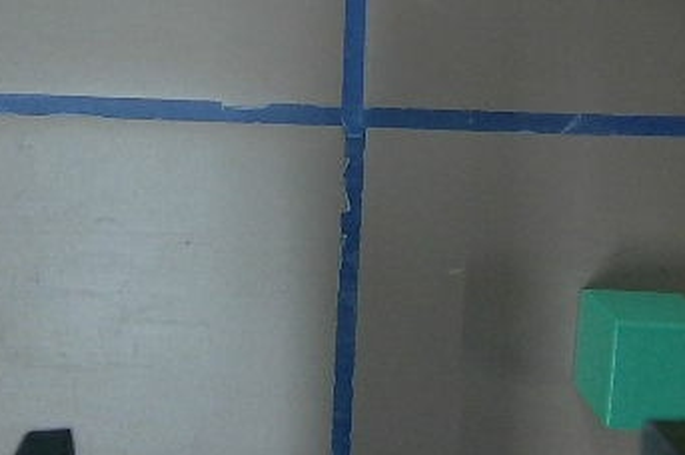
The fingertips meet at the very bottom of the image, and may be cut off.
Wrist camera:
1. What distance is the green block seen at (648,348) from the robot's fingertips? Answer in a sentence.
The green block seen at (648,348) sits 28.5 centimeters from the gripper's fingertips.
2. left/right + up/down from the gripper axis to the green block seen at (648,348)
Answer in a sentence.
The sideways and vertical offset from the gripper's axis to the green block seen at (648,348) is 14.5 centimeters to the right and 7.1 centimeters down.
